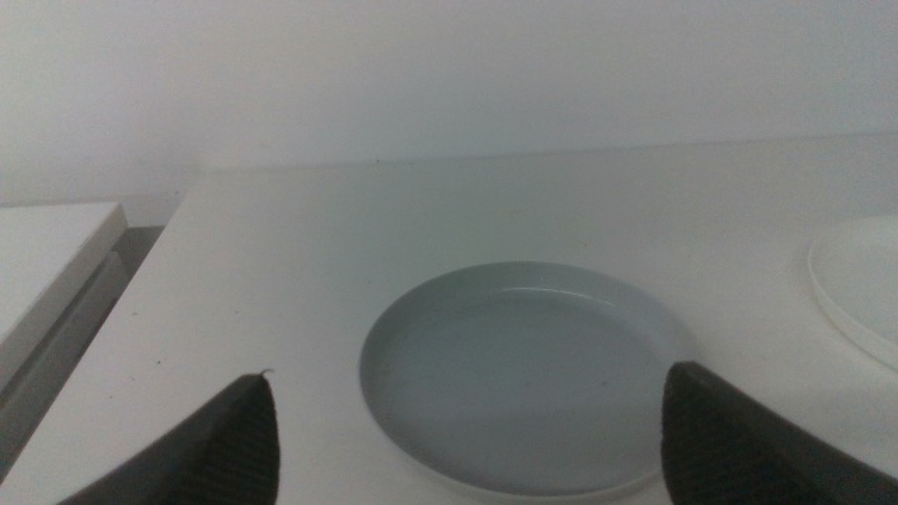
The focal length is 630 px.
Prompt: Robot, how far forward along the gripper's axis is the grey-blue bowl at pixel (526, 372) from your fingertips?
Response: About 0.212 meters

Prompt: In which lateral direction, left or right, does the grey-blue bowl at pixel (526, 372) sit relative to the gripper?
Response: Right

